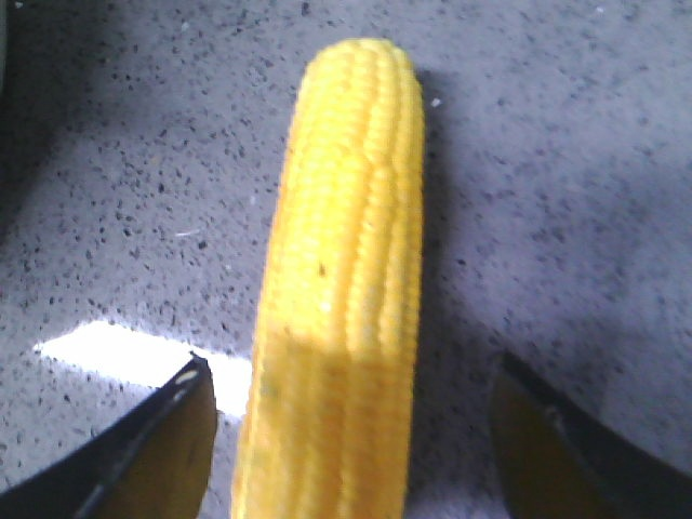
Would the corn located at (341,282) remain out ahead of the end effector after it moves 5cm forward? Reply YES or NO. NO
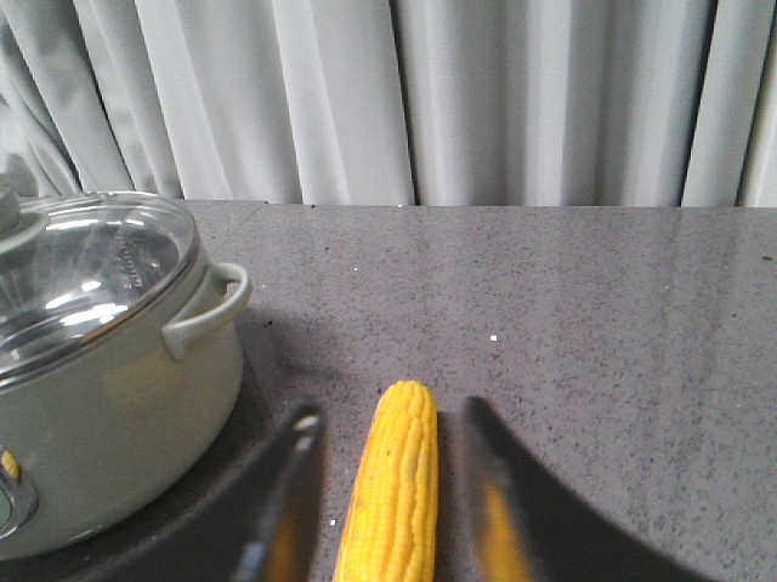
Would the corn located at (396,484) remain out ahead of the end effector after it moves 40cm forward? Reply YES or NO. NO
